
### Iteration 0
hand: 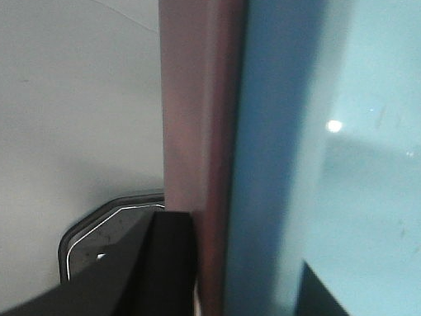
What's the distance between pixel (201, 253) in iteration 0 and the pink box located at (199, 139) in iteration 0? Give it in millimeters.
27 mm
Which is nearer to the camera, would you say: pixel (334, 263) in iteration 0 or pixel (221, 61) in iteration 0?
pixel (221, 61) in iteration 0

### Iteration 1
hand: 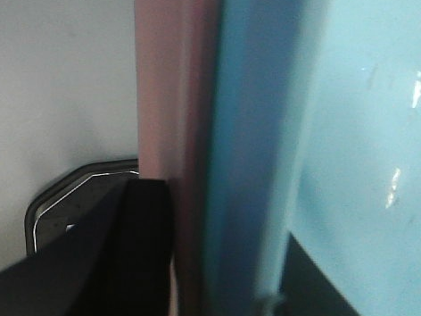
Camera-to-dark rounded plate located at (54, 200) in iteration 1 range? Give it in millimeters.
929 mm
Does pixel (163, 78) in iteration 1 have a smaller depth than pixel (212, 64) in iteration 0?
no
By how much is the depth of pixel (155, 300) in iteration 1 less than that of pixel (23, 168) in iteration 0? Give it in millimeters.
797 mm
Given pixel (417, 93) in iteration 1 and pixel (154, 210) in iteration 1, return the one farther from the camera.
pixel (417, 93) in iteration 1
